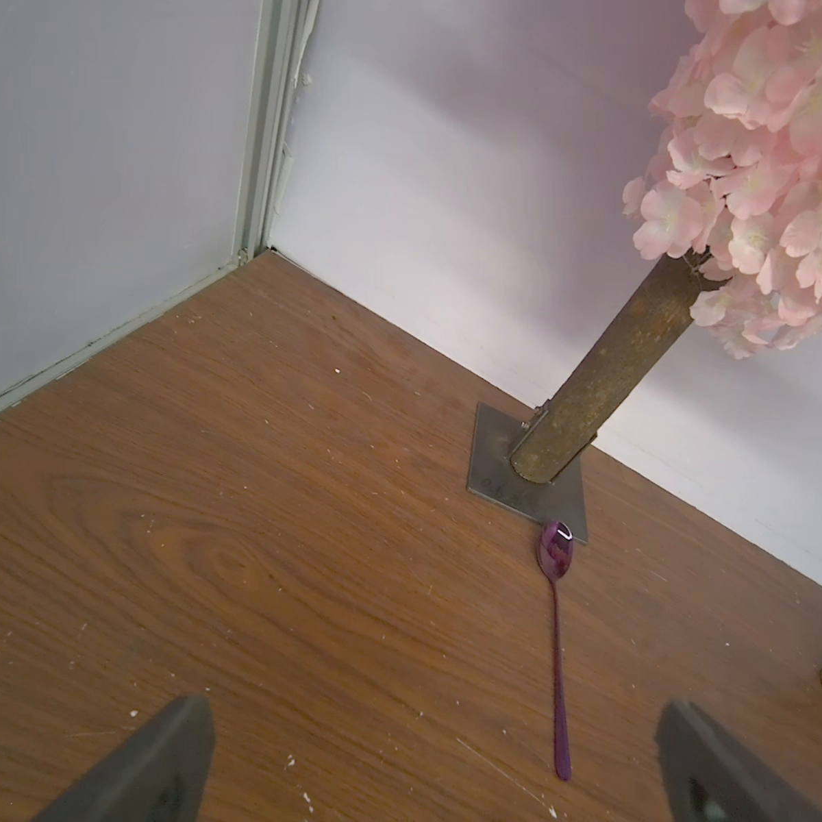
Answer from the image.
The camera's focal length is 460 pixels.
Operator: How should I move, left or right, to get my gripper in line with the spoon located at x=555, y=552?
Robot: My answer: right.
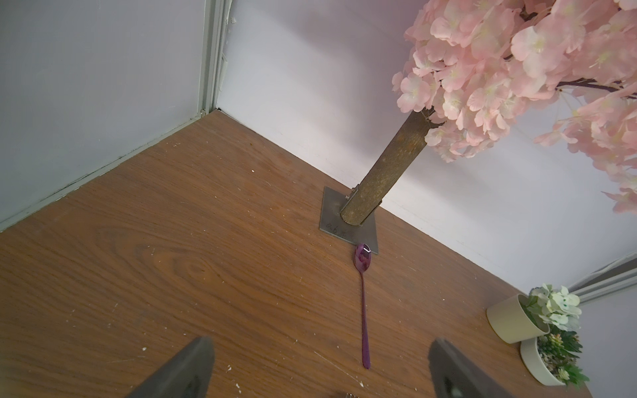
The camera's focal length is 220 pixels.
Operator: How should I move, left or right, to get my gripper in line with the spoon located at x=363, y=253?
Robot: My answer: right.
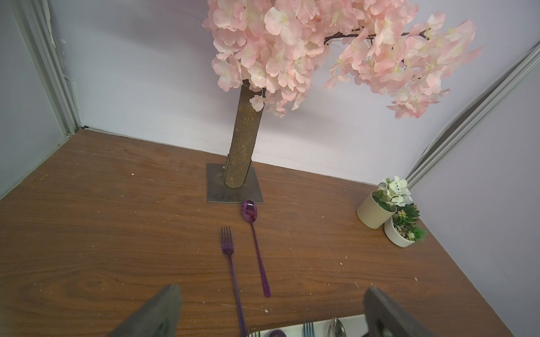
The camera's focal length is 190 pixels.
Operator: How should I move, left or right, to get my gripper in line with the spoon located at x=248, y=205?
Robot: My answer: left.
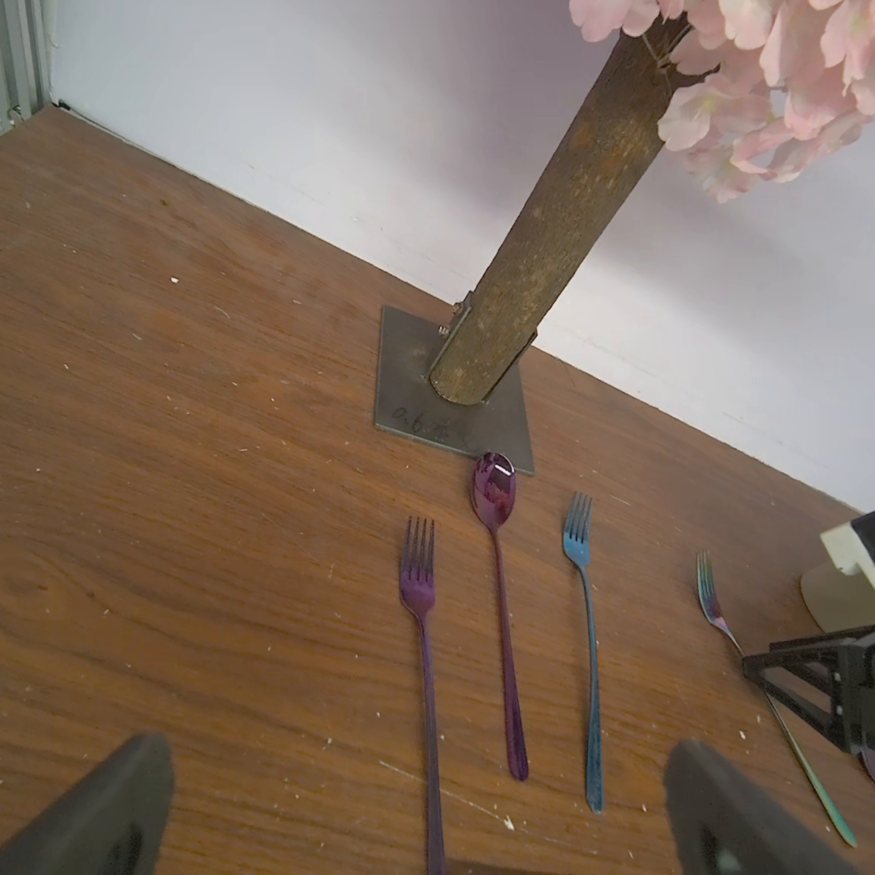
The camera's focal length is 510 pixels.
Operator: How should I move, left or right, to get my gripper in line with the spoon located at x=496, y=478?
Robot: My answer: right.
